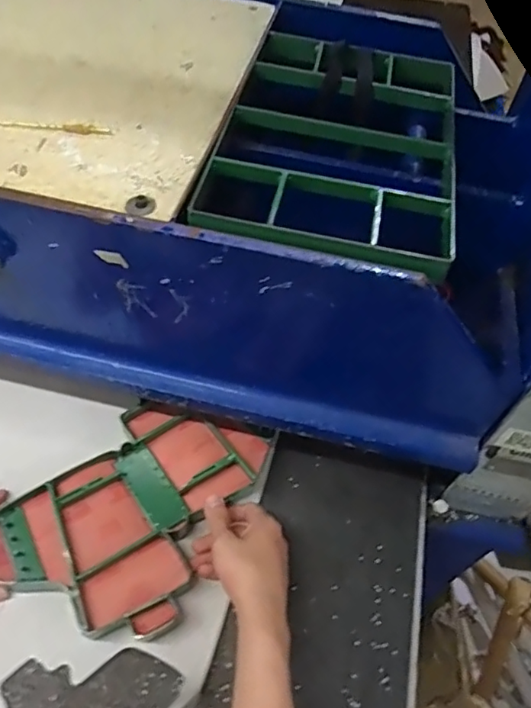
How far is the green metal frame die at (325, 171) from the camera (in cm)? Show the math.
Edges: (191, 195), (454, 259)
Actual span ≈ 25.3 cm
Span in pixels = √((454 - 191)² + (259 - 195)²) = 271 px
Focal length ≈ 550 px
Depth = focal length · actual span / span in pixels = 550 · 25.3 / 271 = 51.3 cm
